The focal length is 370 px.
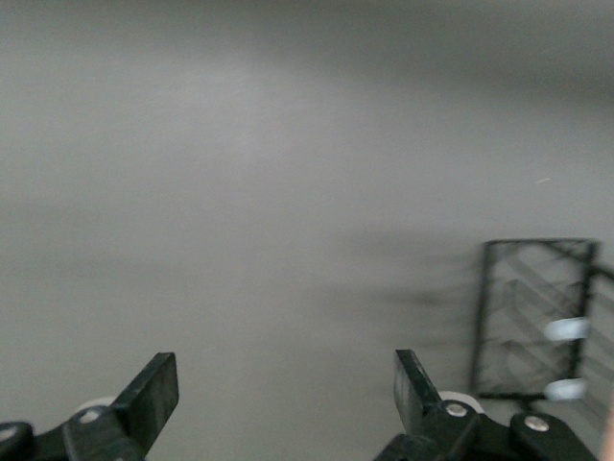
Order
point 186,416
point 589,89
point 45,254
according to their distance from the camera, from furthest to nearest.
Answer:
point 186,416 → point 45,254 → point 589,89

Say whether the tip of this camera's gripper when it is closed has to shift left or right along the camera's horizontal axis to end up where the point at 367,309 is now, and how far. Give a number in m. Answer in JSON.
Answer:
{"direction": "right", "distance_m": 0.089}

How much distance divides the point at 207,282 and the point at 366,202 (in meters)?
0.241

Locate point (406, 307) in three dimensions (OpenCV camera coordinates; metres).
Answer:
(0.130, 0.099, 0.503)

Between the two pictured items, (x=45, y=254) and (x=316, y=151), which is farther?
(x=45, y=254)

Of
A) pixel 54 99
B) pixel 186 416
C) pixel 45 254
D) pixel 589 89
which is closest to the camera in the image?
pixel 589 89

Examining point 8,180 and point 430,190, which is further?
point 8,180

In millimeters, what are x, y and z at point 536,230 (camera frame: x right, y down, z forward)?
(290, -5, 471)

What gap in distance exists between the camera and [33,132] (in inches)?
19.13

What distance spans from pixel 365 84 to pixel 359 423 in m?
0.468

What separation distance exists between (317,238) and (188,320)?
0.718 feet

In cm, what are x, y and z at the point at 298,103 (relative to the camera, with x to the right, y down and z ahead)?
(-1.4, -16.2, 45.8)

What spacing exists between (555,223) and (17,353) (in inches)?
30.82

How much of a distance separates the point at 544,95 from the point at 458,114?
0.334 ft

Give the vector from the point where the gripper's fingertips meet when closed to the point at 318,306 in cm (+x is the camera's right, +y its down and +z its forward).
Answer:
(2.3, 3.6, 34.6)

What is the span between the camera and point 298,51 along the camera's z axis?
44.5 cm

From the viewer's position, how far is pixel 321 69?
0.448 metres

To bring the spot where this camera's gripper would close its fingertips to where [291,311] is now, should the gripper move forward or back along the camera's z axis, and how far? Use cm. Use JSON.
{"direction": "forward", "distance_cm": 35.0}

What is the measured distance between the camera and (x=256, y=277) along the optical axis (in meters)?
0.507

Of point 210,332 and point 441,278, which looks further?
point 210,332

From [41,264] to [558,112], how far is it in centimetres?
71.0

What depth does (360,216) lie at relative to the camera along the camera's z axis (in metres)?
0.481

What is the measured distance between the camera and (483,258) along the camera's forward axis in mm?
482

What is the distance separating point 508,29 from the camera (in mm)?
426

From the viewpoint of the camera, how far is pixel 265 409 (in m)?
0.548

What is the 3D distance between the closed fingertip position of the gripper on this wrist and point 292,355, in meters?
0.380

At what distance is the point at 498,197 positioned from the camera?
18.31 inches
